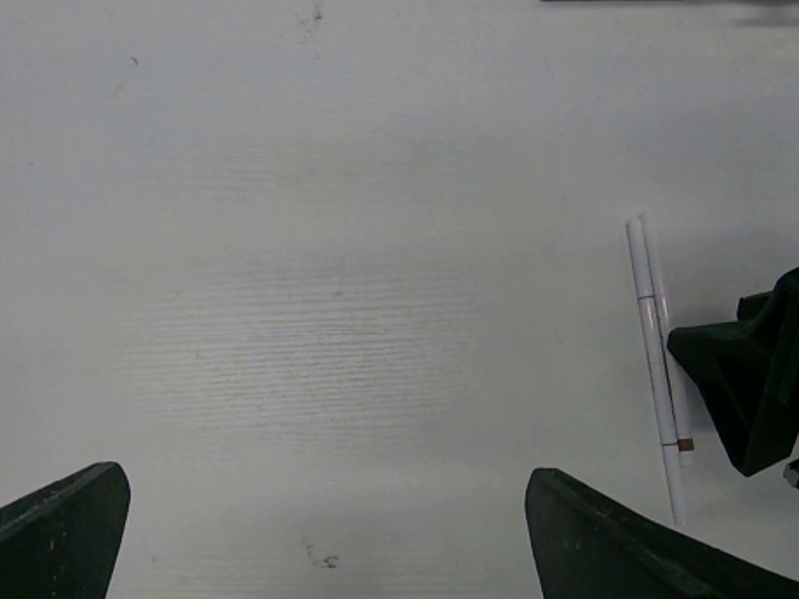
[request] Robot, how far are your fingertips from the thin white pencil at 639,255 (millimeters)?
[reply] About 257 mm straight-line.
